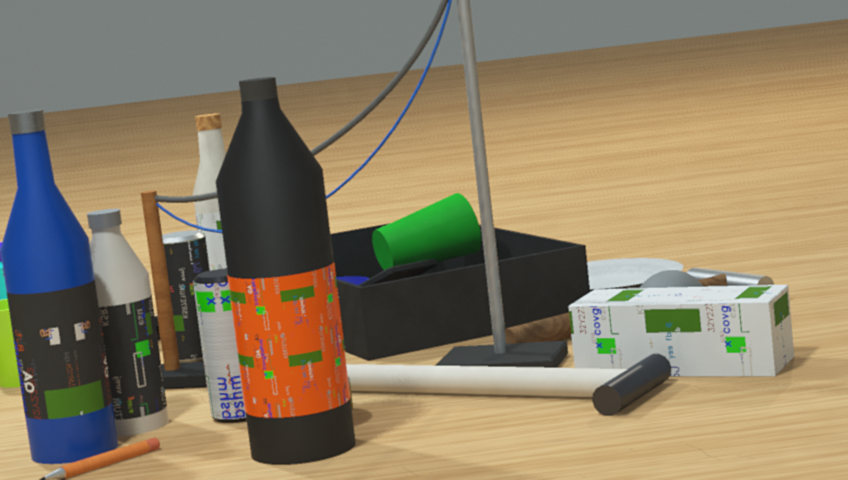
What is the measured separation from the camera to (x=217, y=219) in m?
2.24

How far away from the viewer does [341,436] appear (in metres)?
1.52

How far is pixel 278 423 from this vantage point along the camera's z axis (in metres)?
1.50

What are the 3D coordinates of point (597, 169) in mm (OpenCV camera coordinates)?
(295, -120, 3148)

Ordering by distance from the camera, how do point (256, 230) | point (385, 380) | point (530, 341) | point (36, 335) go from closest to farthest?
point (256, 230)
point (36, 335)
point (385, 380)
point (530, 341)

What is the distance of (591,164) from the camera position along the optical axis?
3.23 m

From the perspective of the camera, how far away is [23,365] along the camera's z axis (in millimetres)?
1588

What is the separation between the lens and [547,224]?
8.558 feet

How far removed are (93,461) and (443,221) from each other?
65.2cm

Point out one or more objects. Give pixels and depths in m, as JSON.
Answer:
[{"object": "bottle", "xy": [283, 287], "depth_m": 1.481}, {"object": "pen", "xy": [104, 459], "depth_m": 1.560}]

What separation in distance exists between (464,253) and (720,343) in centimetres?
54.2

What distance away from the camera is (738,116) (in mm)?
3727

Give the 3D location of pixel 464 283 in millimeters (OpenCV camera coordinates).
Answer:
(41, 45, 1894)

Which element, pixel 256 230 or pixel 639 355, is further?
pixel 639 355

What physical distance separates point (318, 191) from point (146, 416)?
30.9 cm

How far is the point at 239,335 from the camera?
59.44 inches

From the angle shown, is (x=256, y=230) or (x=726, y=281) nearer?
(x=256, y=230)

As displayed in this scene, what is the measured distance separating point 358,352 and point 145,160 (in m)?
2.42
